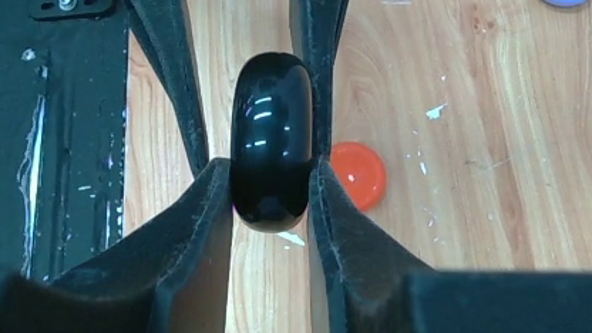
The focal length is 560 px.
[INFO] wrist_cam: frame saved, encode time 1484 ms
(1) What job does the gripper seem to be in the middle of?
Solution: Picking up or moving an object
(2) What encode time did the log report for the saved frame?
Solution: 1484 ms
(3) What length does the glossy black pebble-shaped charging case located at (273, 140) have?
Solution: close to 4.6 centimeters
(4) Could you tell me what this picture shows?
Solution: A gripper's dark fingers hold a glossy black rounded object above a wood-grain surface, with a reddish-orange disc behind it and a dark piece of equipment on the left.
(5) How much distance separates the camera from the flat round orange disc located at (357, 177)?
Solution: 36.6 centimeters, roughly.
(6) The glossy black pebble-shaped charging case located at (273, 140) width?
Solution: 2.0 centimeters wide.
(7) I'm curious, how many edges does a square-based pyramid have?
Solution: Eight edges
(8) How much distance separates the camera from the glossy black pebble-shaped charging case located at (273, 140)?
Solution: Approximately 13.1 centimeters.
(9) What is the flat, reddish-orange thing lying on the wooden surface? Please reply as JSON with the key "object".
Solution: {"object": "round disc"}
